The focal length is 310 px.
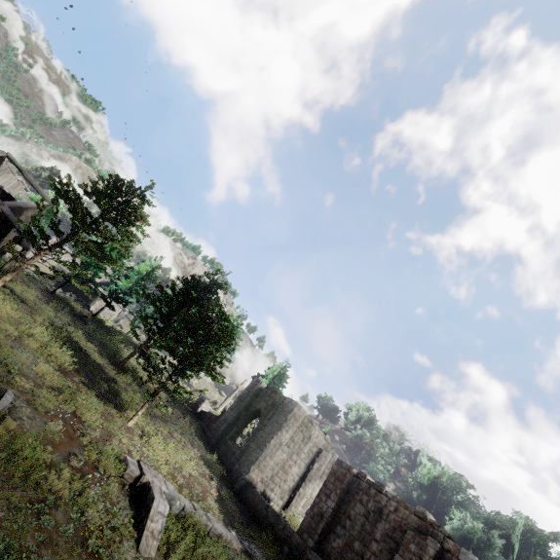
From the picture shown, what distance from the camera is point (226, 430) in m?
24.7

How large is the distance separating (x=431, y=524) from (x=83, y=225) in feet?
74.7

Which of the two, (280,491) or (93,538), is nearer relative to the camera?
(93,538)

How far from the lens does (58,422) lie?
1064 centimetres

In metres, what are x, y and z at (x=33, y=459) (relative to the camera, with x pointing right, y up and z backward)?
(-6.62, -4.81, -8.30)

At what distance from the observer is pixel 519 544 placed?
4148 cm

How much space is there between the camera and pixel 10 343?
43.5 ft

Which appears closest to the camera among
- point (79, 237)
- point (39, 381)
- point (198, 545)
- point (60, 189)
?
point (198, 545)

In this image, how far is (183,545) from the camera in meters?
10.4

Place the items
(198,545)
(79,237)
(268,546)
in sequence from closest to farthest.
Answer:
1. (198,545)
2. (268,546)
3. (79,237)

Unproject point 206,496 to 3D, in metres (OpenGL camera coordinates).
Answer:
(-3.72, -10.95, -15.85)

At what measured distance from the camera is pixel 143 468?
39.0 feet

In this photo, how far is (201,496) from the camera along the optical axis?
1549cm

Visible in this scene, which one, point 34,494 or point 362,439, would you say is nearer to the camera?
point 34,494

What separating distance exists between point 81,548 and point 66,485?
1.81 metres

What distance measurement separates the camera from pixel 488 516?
149ft

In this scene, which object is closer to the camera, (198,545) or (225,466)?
(198,545)

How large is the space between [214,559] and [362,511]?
315 inches

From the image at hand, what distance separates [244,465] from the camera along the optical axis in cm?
2116

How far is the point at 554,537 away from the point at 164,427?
53.3 metres

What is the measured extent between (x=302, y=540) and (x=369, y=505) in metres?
3.96

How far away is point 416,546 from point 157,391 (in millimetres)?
13631

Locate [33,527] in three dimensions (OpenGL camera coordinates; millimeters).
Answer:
(-5647, -5665, -7100)
